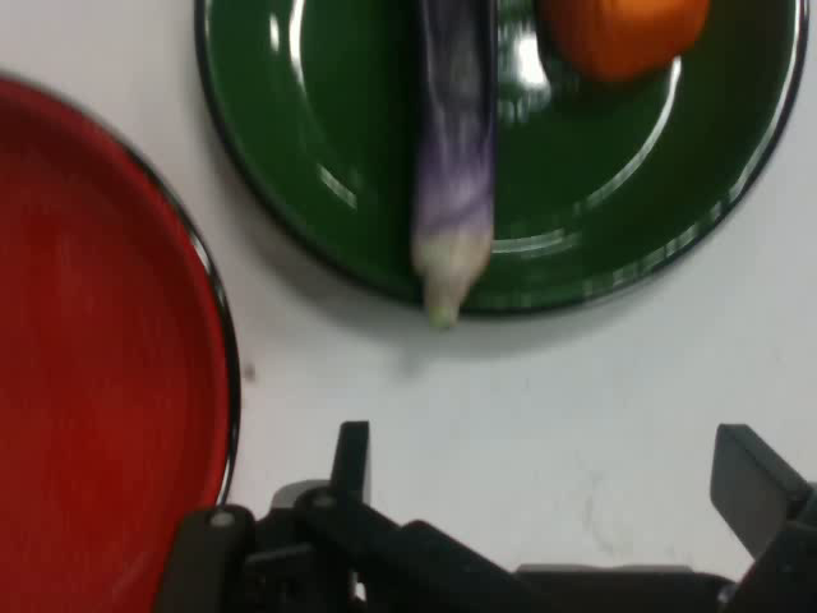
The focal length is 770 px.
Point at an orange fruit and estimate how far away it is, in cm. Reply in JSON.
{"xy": [626, 31], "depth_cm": 26.6}
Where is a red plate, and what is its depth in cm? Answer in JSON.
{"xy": [104, 385], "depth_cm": 30.5}
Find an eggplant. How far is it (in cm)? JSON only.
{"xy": [453, 167], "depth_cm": 26.6}
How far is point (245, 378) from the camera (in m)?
0.31
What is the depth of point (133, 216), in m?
0.28
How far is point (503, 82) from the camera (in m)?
0.31
